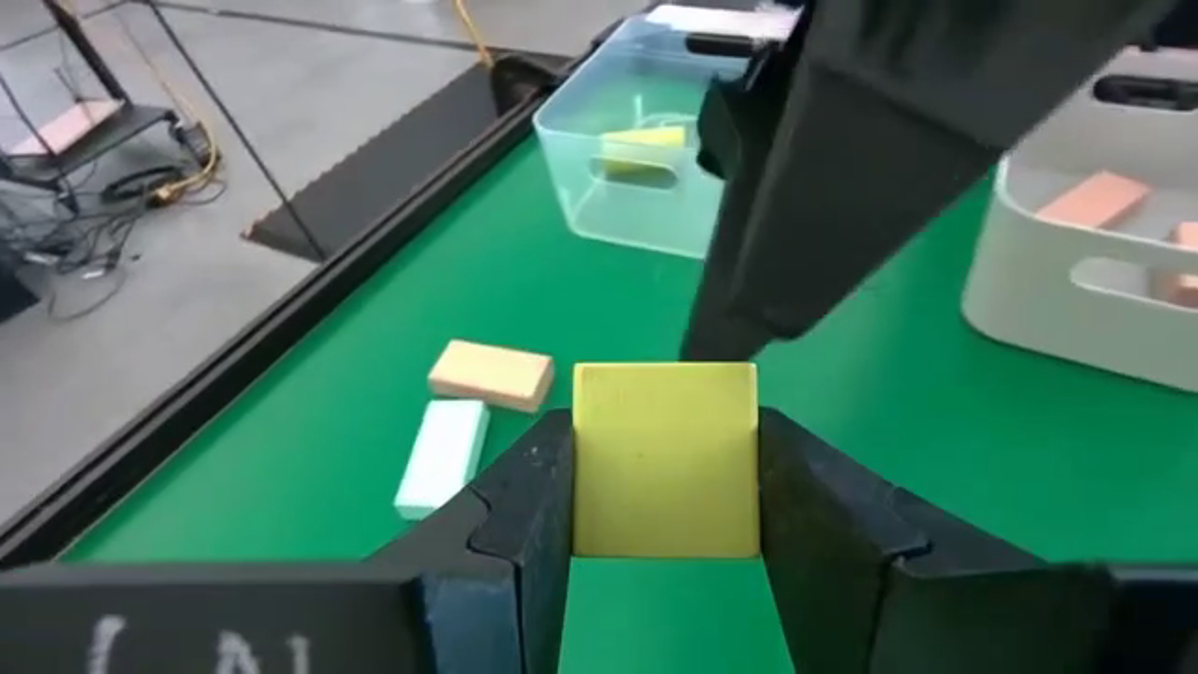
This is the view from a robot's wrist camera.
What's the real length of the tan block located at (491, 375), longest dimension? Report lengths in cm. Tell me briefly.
Approximately 6.5 centimeters.
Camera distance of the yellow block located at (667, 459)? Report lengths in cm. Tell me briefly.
9.7 centimeters, roughly.
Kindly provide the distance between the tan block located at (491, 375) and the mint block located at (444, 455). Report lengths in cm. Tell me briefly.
Roughly 5.2 centimeters.
